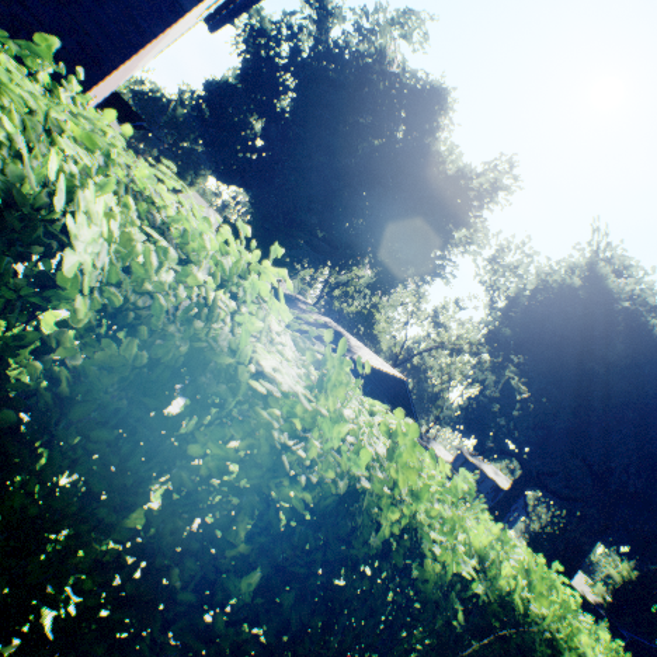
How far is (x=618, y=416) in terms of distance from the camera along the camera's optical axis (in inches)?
963

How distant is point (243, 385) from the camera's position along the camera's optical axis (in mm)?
1546

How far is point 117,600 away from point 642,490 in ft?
95.1

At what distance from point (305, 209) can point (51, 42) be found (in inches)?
1551

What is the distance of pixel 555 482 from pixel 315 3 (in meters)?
64.2

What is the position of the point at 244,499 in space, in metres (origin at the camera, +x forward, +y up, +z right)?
(1.79, -0.63, -0.31)

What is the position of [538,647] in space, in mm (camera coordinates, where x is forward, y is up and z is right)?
(3704, -2512, 1679)

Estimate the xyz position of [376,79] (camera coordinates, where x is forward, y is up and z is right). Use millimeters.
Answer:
(33796, 19847, 3875)

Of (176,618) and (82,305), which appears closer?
(82,305)

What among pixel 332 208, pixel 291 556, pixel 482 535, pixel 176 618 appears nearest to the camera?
pixel 176 618

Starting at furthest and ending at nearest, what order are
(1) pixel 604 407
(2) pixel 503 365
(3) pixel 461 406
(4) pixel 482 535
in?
(3) pixel 461 406, (2) pixel 503 365, (1) pixel 604 407, (4) pixel 482 535

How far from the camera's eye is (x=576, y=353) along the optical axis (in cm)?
2342

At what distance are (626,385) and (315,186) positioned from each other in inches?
1080

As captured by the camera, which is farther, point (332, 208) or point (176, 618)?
point (332, 208)

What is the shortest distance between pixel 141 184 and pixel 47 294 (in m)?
1.35

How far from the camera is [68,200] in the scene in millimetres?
1176

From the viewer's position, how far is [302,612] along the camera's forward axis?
201cm

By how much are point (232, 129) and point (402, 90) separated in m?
14.6

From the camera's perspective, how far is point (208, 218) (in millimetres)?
1258

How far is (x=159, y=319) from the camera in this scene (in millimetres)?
1207

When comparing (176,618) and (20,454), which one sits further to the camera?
(176,618)

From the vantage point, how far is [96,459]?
1281 millimetres

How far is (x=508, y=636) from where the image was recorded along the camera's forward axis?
2.76 meters
